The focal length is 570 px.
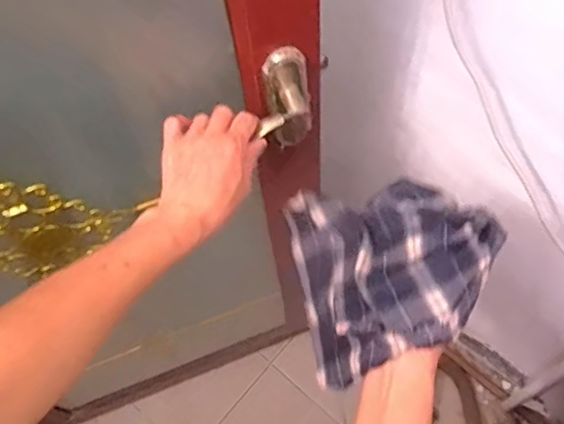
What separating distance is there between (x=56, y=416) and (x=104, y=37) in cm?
105.1

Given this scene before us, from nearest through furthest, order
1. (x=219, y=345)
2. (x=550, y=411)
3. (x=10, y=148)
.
(x=10, y=148), (x=550, y=411), (x=219, y=345)

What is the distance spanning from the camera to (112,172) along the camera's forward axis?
0.67 metres

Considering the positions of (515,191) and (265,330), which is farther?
(265,330)

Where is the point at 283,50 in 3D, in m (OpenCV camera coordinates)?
(0.001, -0.152, 0.540)

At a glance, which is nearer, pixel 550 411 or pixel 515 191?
pixel 515 191

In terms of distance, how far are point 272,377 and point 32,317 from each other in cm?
97.6

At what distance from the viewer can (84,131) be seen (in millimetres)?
622

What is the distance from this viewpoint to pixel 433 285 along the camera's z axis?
1.493 ft

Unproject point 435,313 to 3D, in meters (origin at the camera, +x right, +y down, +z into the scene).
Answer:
(0.120, 0.080, 0.450)

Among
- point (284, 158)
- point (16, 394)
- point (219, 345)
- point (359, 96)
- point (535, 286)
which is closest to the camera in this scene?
point (16, 394)

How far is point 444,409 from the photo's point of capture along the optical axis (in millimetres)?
1286

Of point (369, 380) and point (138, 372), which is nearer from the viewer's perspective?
point (369, 380)

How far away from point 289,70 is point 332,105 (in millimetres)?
496

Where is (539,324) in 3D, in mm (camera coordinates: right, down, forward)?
(426, 186, 952)

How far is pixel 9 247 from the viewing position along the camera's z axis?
0.68m

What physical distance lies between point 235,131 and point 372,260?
175mm

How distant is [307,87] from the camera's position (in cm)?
59.7

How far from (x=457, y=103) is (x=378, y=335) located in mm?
393

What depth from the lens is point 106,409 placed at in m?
1.32

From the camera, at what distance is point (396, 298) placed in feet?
1.53

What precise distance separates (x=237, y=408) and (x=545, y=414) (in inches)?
25.82

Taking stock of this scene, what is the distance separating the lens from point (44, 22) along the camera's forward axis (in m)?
0.52
